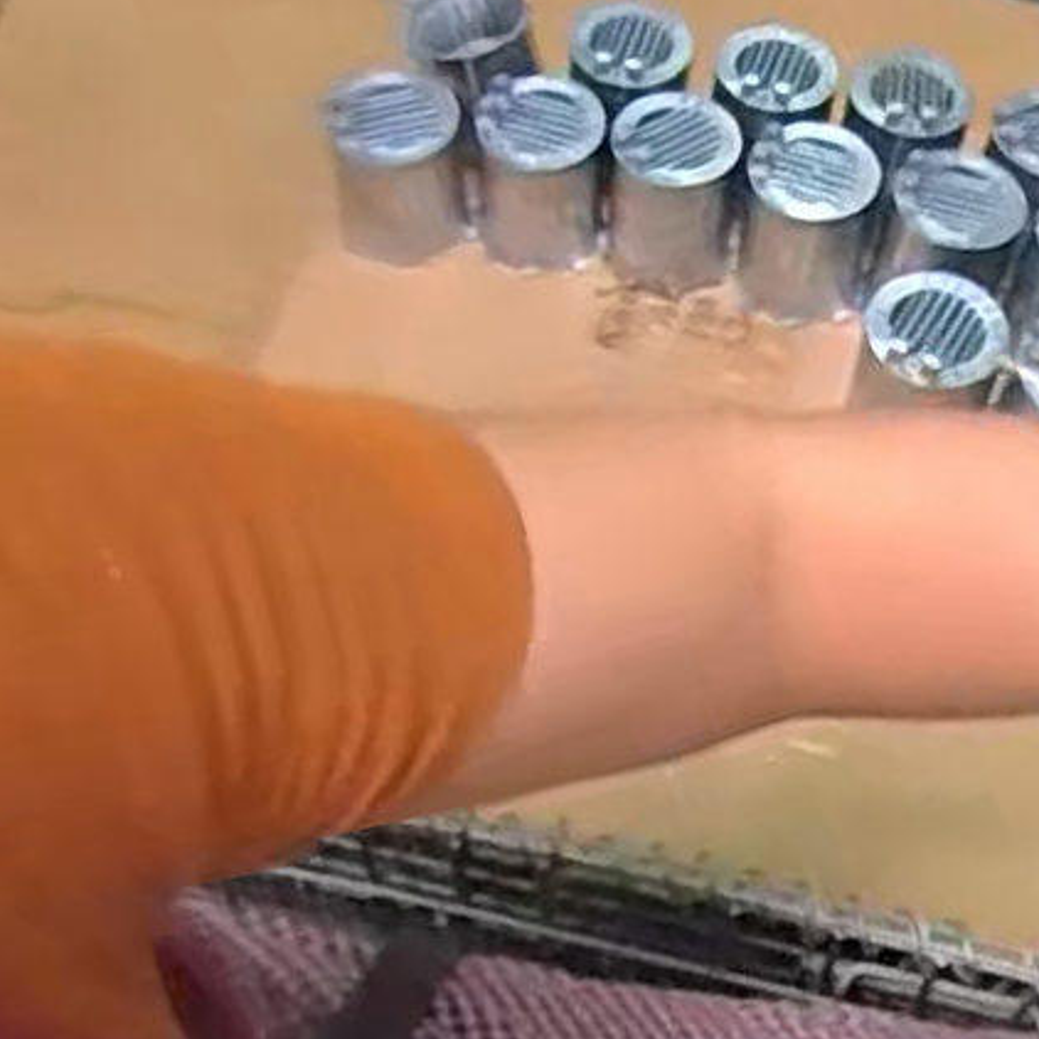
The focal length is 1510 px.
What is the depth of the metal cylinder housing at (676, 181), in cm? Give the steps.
Edges: (678, 92), (673, 296)
Real size ≈ 14.7 cm
Size in the image = √((678 - 673)² + (296 - 92)²) = 204 px
Distance = focal length · real size / size in the image = 1510 · 14.7 / 204 = 108.8 cm
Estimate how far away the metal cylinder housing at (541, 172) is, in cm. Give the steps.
Edges: (540, 74), (540, 270)
Real size ≈ 14.1 cm
Size in the image = 270 - 74 = 196 px
Distance = focal length · real size / size in the image = 1510 · 14.1 / 196 = 108.6 cm
